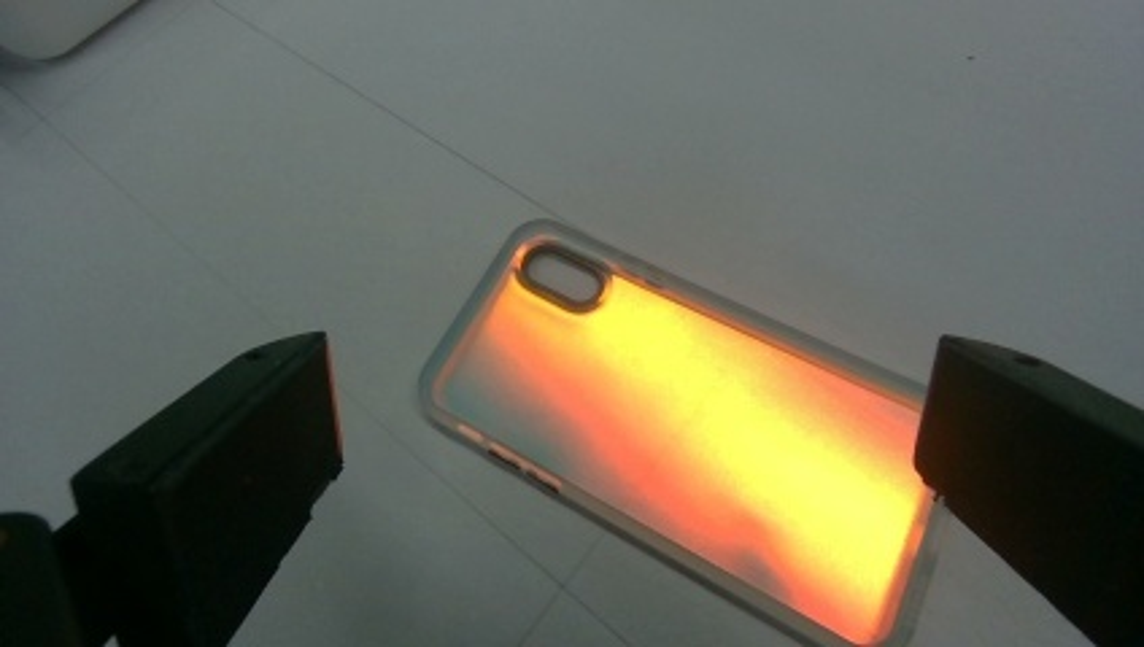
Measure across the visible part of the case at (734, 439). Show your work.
True span ≈ 15.4 cm
Edges: (476, 289), (933, 555)
Apparent span = √((933 − 476)² + (555 − 289)²) = 529 px
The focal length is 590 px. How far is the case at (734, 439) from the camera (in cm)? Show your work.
Depth = focal length × true span ÷ apparent span = 590 × 15.4 ÷ 529 = 17.2 cm
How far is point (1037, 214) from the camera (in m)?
0.188
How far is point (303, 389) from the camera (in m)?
0.080
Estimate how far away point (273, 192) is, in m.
0.229
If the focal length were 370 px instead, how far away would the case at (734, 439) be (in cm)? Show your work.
Depth = focal length × true span ÷ apparent span = 370 × 15.4 ÷ 529 = 10.8 cm
